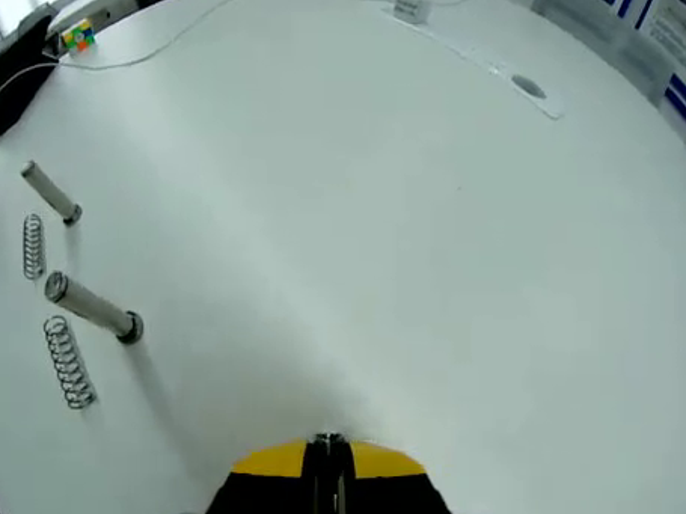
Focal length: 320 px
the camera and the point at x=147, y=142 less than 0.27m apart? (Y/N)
Y
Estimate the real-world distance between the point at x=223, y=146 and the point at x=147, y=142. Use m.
0.068m
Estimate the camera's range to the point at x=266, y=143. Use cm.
18.8cm
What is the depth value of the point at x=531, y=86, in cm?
26.5cm
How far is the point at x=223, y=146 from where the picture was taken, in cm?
18.7cm
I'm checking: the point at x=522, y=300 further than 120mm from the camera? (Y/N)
Y
